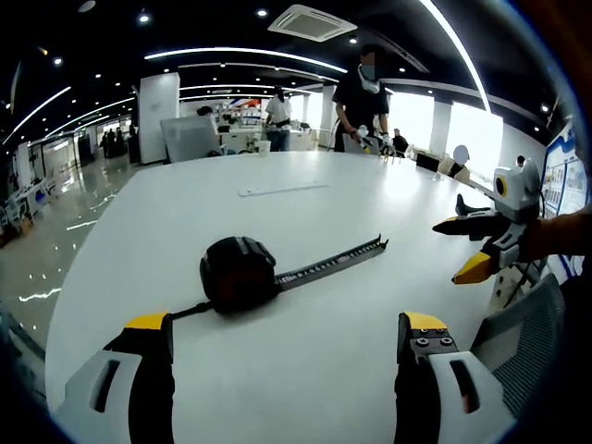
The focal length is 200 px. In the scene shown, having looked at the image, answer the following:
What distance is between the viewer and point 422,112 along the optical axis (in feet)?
12.63

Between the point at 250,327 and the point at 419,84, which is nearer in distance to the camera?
the point at 250,327

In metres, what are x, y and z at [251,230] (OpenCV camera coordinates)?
(-0.081, 0.012, 0.384)

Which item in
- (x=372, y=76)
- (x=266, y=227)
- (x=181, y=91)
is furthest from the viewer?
(x=181, y=91)

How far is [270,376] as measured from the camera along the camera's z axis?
0.15 metres

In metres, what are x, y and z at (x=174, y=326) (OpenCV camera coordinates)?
(-0.147, 0.127, 0.188)

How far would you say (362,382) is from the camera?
14.7 cm

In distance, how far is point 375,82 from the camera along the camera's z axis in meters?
1.08

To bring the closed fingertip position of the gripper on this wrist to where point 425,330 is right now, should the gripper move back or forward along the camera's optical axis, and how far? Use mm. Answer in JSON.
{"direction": "back", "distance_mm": 41}

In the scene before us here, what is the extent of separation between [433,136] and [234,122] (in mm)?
5296

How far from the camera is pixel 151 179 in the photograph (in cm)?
66.7

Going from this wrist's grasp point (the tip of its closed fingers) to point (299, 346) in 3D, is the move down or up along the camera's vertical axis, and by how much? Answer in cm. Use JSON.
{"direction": "down", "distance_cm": 7.9}

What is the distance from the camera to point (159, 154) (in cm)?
388.9

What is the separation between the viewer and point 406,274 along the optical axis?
0.29 meters

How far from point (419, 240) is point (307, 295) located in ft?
1.05

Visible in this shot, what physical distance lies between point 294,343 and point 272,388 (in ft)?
0.20

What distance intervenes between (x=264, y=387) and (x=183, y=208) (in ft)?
1.46

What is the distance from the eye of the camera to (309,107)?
5.70 meters

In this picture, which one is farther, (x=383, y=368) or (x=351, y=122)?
(x=351, y=122)

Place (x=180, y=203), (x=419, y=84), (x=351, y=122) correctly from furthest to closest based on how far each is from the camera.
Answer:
(x=419, y=84) → (x=351, y=122) → (x=180, y=203)

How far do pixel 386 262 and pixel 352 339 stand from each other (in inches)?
6.95

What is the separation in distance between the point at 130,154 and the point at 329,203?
559.7 centimetres

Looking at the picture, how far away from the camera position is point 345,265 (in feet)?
0.99

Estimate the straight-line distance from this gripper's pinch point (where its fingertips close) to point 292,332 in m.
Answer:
0.11

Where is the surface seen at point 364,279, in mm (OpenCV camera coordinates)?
(116, 87, 285)

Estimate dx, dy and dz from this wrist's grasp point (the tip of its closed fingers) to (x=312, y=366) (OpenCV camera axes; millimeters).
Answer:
(19, 93, 52)
